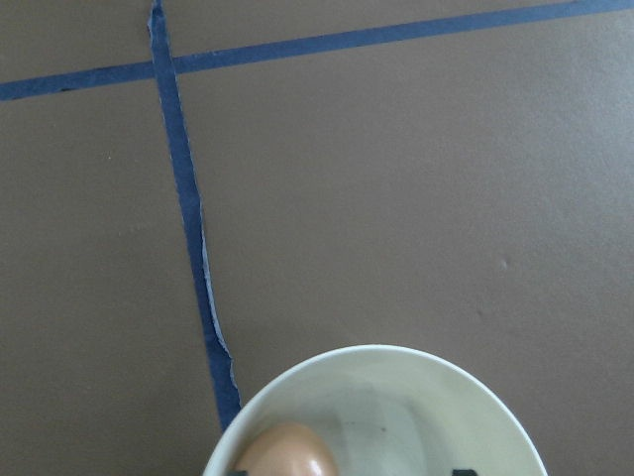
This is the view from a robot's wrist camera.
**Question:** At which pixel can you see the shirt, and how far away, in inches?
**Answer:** can't see any shirt

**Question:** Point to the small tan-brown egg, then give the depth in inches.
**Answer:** column 285, row 451, 6.5 inches

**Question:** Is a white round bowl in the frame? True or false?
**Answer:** true

